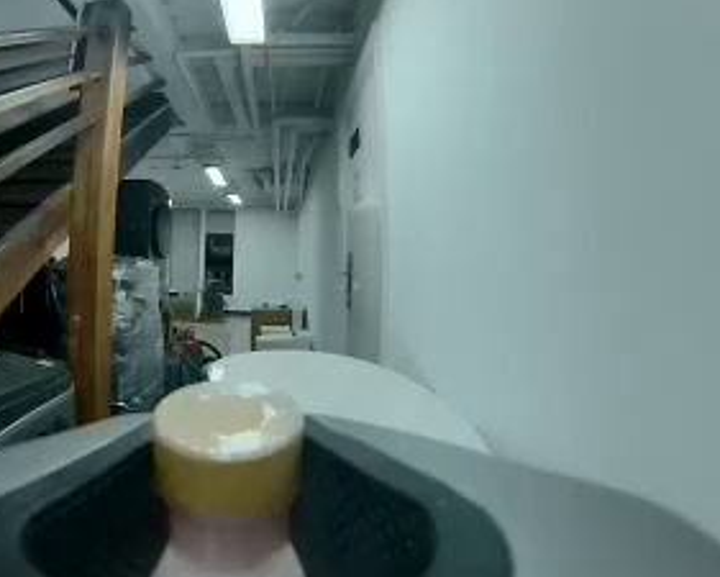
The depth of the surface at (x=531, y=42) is 55.1 centimetres.
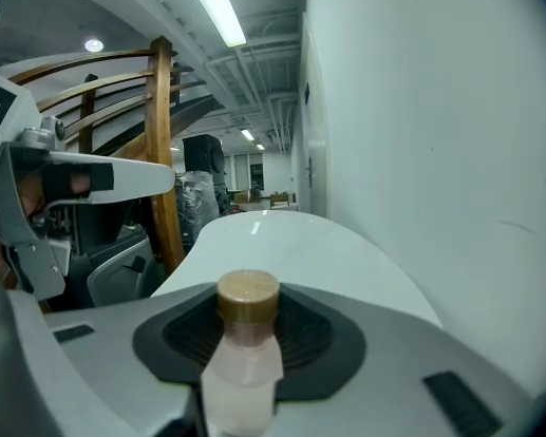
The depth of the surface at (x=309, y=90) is 103.9 centimetres.
